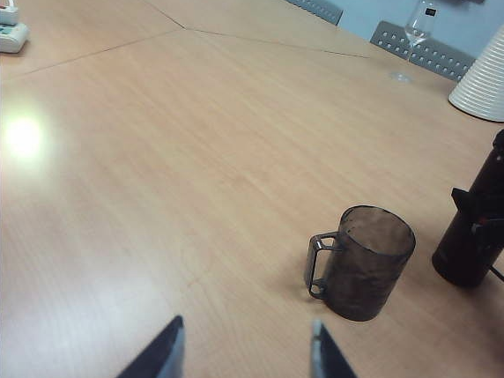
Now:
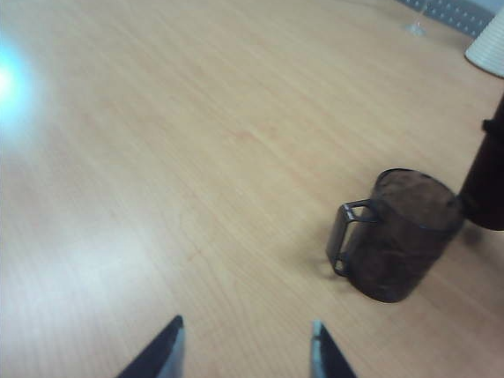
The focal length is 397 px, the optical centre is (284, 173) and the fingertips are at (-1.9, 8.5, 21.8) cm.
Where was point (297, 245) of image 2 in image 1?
[281, 273]
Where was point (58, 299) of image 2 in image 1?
[82, 318]
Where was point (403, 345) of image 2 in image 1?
[368, 356]
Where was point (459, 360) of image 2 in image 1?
[417, 369]
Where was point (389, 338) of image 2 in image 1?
[356, 351]
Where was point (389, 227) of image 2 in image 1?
[351, 254]
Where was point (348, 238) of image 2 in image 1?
[321, 265]
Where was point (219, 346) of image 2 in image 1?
[211, 355]
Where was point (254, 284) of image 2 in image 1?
[242, 306]
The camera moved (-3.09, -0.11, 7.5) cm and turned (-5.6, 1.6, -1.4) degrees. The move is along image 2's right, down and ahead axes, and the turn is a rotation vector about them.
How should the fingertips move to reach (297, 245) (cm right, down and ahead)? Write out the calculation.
In image 1: (281, 273)
Lens distortion: small
Without the rotation = (281, 273) rotated by (5.6, -1.6, 1.4) degrees = (268, 232)
Parallax in x = 268 - 297 = -29 px
Pixels from centre = 268 - 284 = -16 px
Depth = (focal length * move right - pixels from centre * move ahead) / parallax = (397 * (-3.09) - (-16) * 7.5) / (-29) = (-1226.73 - (-120)) / (-29) = -1106.73 / (-29) = 38.2 cm
Right of the camera = (x - centre x) * depth / focal length = (297 - 284) * 38.2 / 397 = 1.3 cm
Down from the camera = (y - centre y) * depth / focal length = (245 - 173) * 38.2 / 397 = 6.9 cm
Offset = (right, down, depth) - fingertips = (1.3, 6.9, 38.2) - (-1.9, 8.5, 21.8) = (3.2, -1.6, 16.4) cm
Would closing now pinch that exact spot? no
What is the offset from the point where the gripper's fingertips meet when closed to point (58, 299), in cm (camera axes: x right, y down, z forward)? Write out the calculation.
In image 1: (82, 318)
Lens distortion: small
Without the rotation = (82, 318) rotated by (5.6, -1.6, 1.4) degrees = (71, 272)
Parallax in y = 272 - 299 = -27 px
Pixels from centre = 272 - 173 = 99 px
Depth = (focal length * move down - pixels from centre * move ahead) / parallax = (397 * (-0.11) - 99 * 7.5) / (-27) = (-43.67 - 742.5) / (-27) = -786.17 / (-27) = 29.1 cm
Right of the camera ~ -16.4 cm
Down from the camera ~ 9.1 cm
Offset = (right, down, depth) - fingertips = (-16.4, 9.1, 29.1) - (-1.9, 8.5, 21.8) = (-14.5, 0.6, 7.3) cm
Would closing now pinch that exact spot? no
